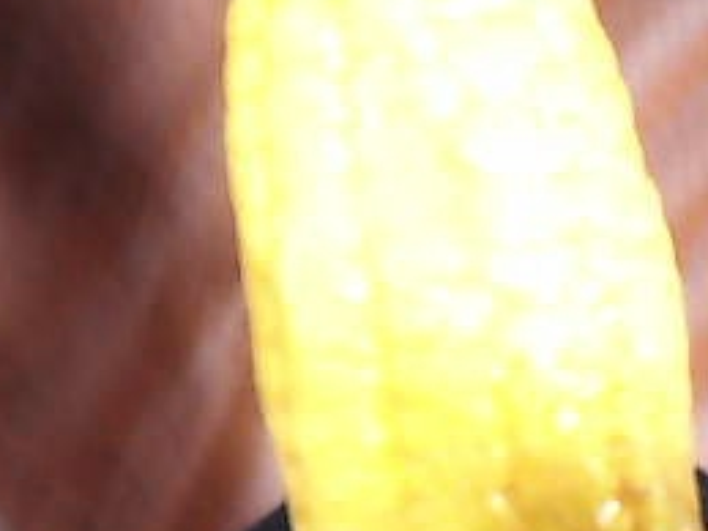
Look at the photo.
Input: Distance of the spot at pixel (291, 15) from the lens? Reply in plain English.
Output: The spot at pixel (291, 15) lies at roughly 9.6 cm from the camera.
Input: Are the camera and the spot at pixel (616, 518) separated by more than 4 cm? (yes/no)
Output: yes
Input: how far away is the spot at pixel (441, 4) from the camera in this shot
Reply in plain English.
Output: The spot at pixel (441, 4) is at a depth of 9.4 cm.
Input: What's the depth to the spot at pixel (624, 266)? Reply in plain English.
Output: Seen from the camera, the spot at pixel (624, 266) lies at a depth of 9.3 cm.
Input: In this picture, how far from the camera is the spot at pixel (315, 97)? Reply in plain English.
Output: The spot at pixel (315, 97) lies at roughly 9.4 cm from the camera.
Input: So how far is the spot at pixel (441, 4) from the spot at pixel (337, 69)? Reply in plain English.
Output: The distance separating the spot at pixel (441, 4) and the spot at pixel (337, 69) is roughly 0.9 cm.
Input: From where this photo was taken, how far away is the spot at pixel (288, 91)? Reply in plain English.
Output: The estimated depth of the spot at pixel (288, 91) from the camera is 9.5 cm.
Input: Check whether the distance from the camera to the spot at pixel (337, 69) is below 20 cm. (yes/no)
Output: yes
